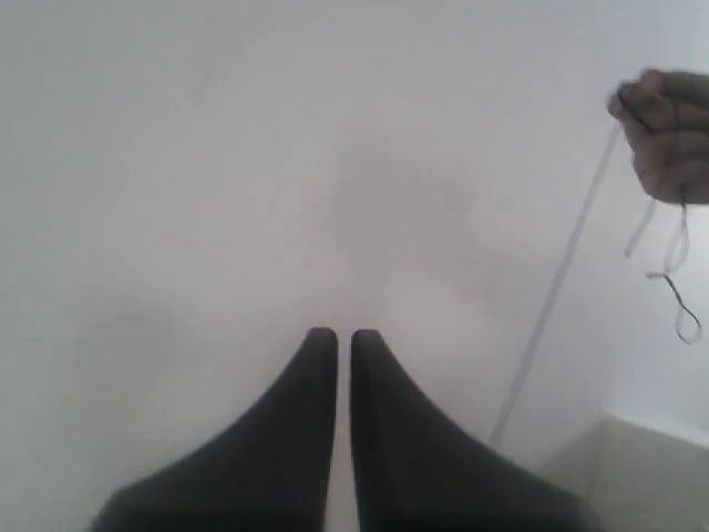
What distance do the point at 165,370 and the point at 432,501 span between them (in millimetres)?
290

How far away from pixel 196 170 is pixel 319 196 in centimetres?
8.1

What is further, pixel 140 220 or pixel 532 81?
pixel 532 81

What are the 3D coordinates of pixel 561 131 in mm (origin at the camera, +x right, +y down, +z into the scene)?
(180, -95, 473)

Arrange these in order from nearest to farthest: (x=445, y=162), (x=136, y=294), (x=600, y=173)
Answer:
(x=136, y=294) → (x=445, y=162) → (x=600, y=173)

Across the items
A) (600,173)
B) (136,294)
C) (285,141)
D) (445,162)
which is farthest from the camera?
(600,173)

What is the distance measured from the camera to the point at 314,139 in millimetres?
365

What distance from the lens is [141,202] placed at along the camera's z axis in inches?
12.44

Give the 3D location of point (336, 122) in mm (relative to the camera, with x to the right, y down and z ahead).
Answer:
(-11, -81, 373)

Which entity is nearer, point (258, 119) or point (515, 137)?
point (258, 119)

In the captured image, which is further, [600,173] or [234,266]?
[600,173]

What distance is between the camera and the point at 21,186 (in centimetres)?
29.2

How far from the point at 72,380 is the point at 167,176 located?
0.123 m

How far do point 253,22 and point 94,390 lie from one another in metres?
0.243

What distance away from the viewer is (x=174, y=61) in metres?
0.330

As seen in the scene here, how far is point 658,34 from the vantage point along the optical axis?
21.09 inches

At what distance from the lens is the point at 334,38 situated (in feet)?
1.242

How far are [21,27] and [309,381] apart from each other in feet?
0.995

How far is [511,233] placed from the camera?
1.454 ft

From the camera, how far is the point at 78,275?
0.300 metres

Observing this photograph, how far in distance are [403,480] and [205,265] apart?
28.4 centimetres

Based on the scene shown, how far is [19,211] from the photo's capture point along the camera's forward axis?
11.46 inches

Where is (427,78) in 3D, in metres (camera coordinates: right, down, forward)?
(0.056, -0.122, 0.410)
